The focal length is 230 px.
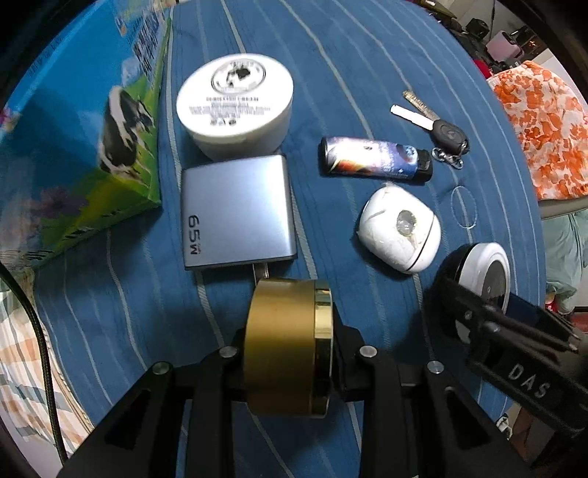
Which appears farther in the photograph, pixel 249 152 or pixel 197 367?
pixel 249 152

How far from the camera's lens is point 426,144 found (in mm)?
138

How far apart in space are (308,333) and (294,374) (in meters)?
0.02

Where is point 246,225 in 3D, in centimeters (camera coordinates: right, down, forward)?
(-2.2, -1.1, 9.9)

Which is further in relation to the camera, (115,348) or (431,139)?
(431,139)

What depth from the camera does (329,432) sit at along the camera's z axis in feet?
0.40

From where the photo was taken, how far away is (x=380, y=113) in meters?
0.14

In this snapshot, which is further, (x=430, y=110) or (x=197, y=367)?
(x=430, y=110)

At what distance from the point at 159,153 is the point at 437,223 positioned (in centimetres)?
18.6

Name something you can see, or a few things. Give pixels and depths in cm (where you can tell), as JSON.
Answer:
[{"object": "printed lighter", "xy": [374, 157], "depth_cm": 12.4}, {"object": "black cable", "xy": [40, 331]}, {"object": "white earbud case", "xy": [400, 228], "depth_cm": 11.3}, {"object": "gold round jar", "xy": [287, 349], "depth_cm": 7.1}, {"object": "white cream jar", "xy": [235, 100], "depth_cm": 9.3}]

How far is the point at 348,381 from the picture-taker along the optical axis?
6.5cm

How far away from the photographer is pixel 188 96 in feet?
0.30

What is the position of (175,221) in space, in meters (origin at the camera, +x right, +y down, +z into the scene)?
(-0.072, -0.017, 0.121)

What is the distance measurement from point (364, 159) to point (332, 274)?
0.07 meters

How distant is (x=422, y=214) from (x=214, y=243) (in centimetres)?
11.4

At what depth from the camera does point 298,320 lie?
0.08 m

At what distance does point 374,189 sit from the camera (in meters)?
0.13

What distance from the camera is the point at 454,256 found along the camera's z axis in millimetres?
130
